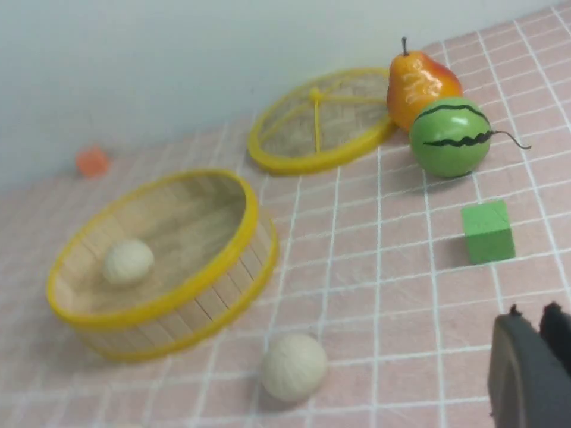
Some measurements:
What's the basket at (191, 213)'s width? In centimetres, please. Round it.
20
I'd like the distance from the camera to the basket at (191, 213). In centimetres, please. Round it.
62
